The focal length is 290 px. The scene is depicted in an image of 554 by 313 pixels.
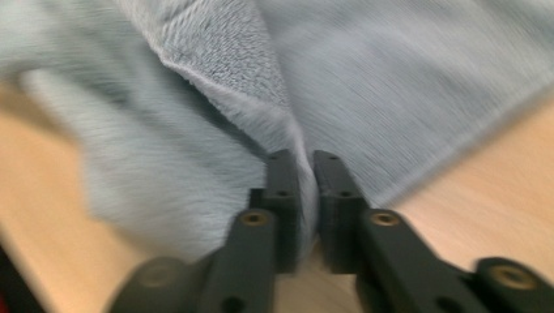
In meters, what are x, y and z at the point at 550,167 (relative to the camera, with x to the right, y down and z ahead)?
(0.118, 0.005, 0.122)

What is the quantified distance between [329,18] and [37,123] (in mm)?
232

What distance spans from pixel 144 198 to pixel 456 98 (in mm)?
168

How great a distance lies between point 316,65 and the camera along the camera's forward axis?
174 millimetres

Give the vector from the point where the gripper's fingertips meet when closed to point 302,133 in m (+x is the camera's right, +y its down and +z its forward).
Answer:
(0.006, -0.019, 0.046)

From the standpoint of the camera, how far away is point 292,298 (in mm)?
116

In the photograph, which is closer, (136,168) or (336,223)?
(336,223)

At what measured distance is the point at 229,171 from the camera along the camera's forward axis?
151 millimetres

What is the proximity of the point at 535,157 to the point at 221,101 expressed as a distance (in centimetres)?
15.4

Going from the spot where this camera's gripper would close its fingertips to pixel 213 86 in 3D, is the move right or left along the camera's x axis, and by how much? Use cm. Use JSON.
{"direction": "left", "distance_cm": 4.5}

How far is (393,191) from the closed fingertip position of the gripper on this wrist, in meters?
0.04

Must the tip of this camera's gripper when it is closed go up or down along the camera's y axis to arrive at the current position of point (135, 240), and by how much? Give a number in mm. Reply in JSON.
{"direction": "down", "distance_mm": 38}

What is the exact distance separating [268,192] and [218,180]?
0.236 feet

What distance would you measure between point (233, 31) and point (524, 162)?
0.17 m

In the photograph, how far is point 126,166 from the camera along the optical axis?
163mm

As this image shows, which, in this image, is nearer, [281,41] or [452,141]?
[452,141]

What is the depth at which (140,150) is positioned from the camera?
0.544ft

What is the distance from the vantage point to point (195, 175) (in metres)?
0.15

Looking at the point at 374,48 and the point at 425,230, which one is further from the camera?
the point at 374,48

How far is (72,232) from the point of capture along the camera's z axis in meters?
0.17

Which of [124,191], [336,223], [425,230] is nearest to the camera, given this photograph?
[336,223]

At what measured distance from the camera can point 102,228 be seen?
164 mm

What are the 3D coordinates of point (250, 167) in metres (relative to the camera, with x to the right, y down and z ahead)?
(-0.014, 0.006, 0.149)

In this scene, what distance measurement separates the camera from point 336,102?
0.532 feet

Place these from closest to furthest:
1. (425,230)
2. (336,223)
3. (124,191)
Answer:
(336,223) → (425,230) → (124,191)

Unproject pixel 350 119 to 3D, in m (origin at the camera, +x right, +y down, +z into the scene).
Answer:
(0.040, -0.020, 0.153)

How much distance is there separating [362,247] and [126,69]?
19.6cm
